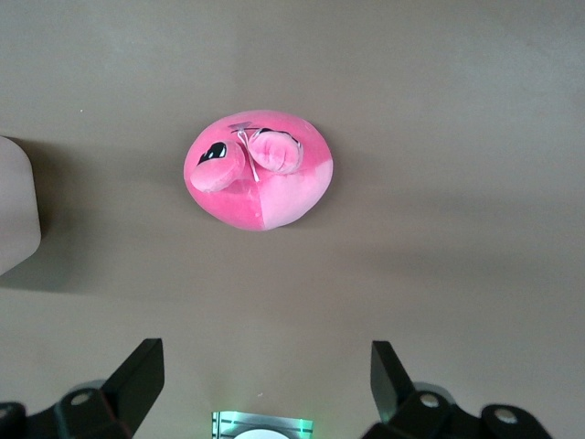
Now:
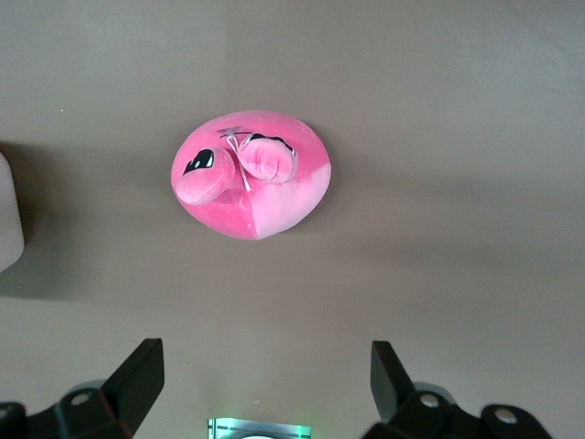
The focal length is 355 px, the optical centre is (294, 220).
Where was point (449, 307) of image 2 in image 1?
[446, 301]
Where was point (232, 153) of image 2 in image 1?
[242, 146]
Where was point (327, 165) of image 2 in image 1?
[330, 160]
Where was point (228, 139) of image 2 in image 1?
[239, 134]
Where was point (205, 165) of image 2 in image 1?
[218, 156]
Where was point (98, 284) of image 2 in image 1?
[109, 278]
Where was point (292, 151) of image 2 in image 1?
[297, 143]
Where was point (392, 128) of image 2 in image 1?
[390, 128]
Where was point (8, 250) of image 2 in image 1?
[24, 243]
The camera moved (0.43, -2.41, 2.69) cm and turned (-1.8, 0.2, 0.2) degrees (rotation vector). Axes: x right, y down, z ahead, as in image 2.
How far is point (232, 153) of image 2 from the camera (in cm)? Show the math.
Match in image 1: (242, 146)
Lens distortion: small
Corrected for the turn = (242, 146) rotated by (1.8, -0.2, -0.2) degrees = (240, 134)
Parallax in y = 134 − 153 = -19 px
Pixels from centre = 134 − 220 = -86 px
Depth = (focal length × move down − pixels from centre × move ahead) ÷ parallax = (355 × (-2.41) − (-86) × 2.69) ÷ (-19) = (-855.55 − (-231.34)) ÷ (-19) = -624.21 ÷ (-19) = 32.9 cm
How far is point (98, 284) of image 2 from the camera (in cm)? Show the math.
Match in image 1: (109, 278)
Lens distortion: small
Corrected for the turn = (109, 278) rotated by (1.8, -0.2, -0.2) degrees = (108, 267)
Parallax in y = 267 − 284 = -17 px
Pixels from centre = 267 − 220 = 47 px
Depth = (focal length × move down − pixels from centre × move ahead) ÷ parallax = (355 × (-2.41) − 47 × 2.69) ÷ (-17) = (-855.55 − 126.43) ÷ (-17) = -981.98 ÷ (-17) = 57.8 cm
